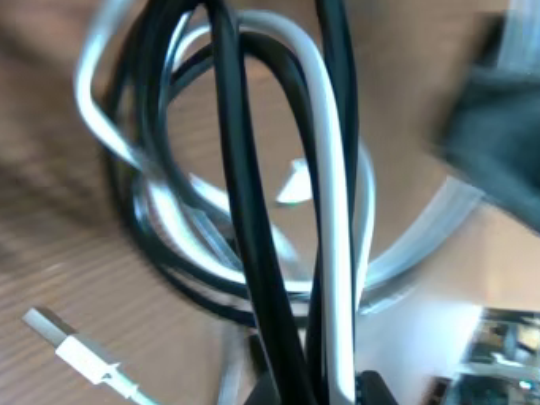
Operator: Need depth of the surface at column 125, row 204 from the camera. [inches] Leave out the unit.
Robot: 8.2
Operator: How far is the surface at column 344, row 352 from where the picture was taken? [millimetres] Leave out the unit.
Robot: 80
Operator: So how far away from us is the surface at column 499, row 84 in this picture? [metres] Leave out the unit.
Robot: 0.144
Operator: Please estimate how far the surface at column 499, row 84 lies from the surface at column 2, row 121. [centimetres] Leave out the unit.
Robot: 15.0
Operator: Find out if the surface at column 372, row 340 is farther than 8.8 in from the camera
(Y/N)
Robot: Y.
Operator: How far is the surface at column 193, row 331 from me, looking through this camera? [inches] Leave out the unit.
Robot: 9.5
